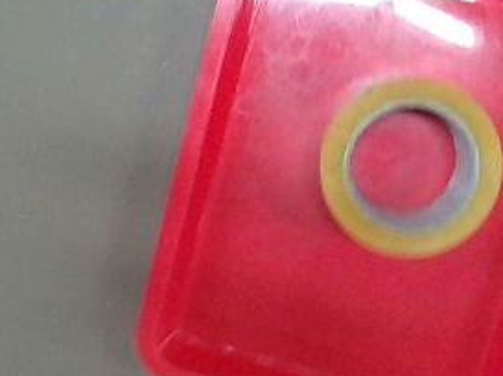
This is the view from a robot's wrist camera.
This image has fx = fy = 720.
Q1. In the sentence 'the tape is ___ than the red tray seen at (273, 312)', which word makes the sentence false, bigger or smaller? Return JSON.
A1. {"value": "bigger"}

Q2. When the tape is dragged toward the photo's centre, which side of it leads, right or left? Return JSON.
A2. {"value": "left"}

Q3. Would it be wrong to say the tape is in the right half of the picture? Return JSON.
A3. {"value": "no"}

